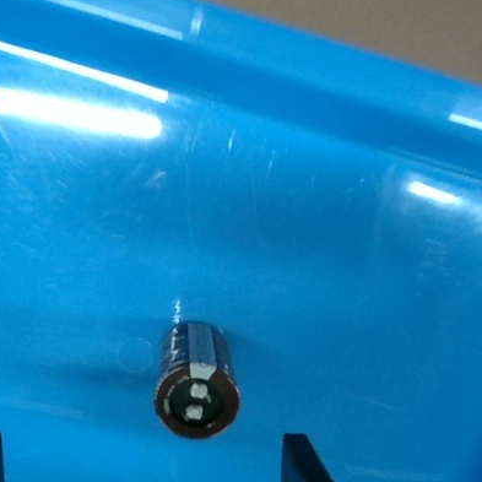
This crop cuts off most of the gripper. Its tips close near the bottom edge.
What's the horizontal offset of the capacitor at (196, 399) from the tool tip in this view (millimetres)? Probably 19 millimetres right.
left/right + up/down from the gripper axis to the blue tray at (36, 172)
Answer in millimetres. Move the gripper 44 millimetres left and 103 millimetres up.
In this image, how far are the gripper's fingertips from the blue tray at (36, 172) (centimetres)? About 11.6 centimetres straight-line.
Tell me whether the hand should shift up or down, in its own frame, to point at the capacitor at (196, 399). It's up.
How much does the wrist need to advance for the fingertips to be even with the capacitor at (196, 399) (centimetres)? 0.5 centimetres ahead.
